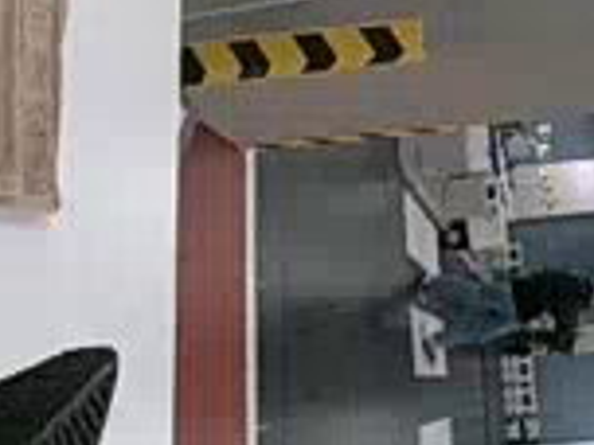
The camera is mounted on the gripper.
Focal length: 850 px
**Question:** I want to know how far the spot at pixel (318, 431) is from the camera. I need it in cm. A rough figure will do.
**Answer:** about 400 cm

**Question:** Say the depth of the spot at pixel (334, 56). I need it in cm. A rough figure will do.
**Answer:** about 234 cm

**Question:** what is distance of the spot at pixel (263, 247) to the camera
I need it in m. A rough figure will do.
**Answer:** about 3.47 m

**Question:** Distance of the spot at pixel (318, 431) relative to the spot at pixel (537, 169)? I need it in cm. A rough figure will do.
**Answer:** about 812 cm

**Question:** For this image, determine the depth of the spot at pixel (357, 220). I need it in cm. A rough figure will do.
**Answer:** about 513 cm

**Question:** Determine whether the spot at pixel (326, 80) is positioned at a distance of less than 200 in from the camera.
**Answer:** yes

